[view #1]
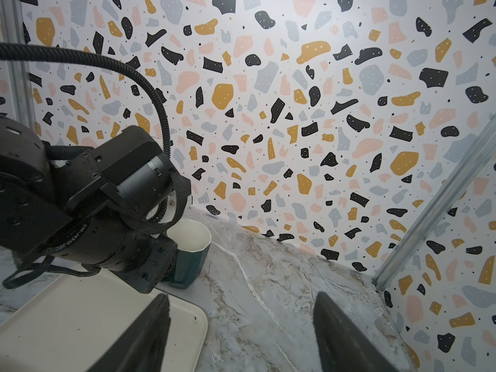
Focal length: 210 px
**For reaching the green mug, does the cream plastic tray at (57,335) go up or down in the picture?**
up

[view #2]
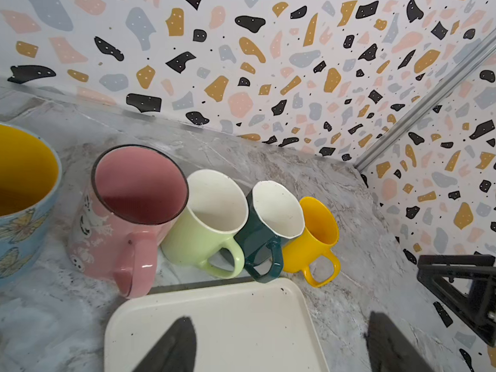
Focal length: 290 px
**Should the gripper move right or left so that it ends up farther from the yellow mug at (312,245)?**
left

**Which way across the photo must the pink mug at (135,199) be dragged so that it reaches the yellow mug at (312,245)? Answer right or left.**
right

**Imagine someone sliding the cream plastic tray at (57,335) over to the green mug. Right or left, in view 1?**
right

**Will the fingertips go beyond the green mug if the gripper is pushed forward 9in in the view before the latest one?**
No.

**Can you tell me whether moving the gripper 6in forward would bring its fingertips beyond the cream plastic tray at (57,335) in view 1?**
Yes.

